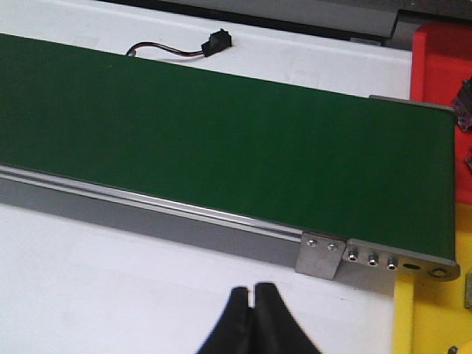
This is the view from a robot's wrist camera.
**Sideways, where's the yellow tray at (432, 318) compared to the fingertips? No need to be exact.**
Right 6 in

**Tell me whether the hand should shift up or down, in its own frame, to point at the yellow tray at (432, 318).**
Down

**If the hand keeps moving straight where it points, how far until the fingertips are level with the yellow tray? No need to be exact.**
8 in

